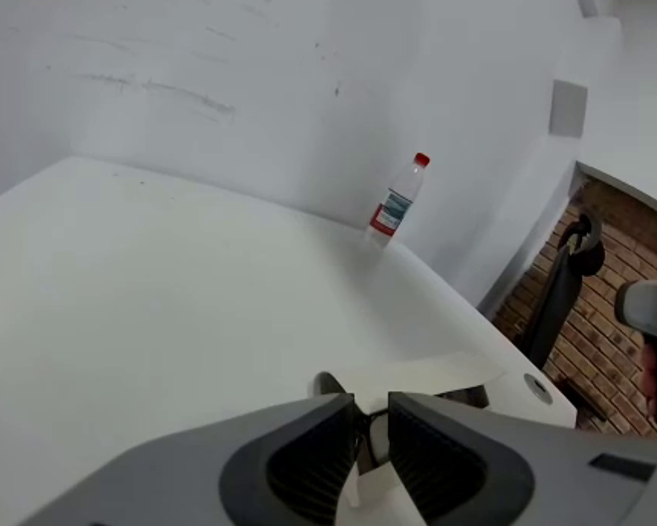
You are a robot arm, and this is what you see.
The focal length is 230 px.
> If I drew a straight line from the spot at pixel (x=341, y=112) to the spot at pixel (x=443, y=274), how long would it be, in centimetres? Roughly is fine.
Approximately 73 cm.
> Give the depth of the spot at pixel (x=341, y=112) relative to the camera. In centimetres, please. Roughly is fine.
The spot at pixel (x=341, y=112) sits about 43 cm away.
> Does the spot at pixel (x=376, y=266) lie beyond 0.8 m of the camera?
No.
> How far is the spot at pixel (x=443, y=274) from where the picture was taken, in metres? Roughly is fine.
Maybe 0.88 m.
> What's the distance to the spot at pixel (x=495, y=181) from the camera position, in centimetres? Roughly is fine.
70 cm from the camera.
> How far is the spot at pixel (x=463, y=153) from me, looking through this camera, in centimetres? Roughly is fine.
Roughly 58 cm.
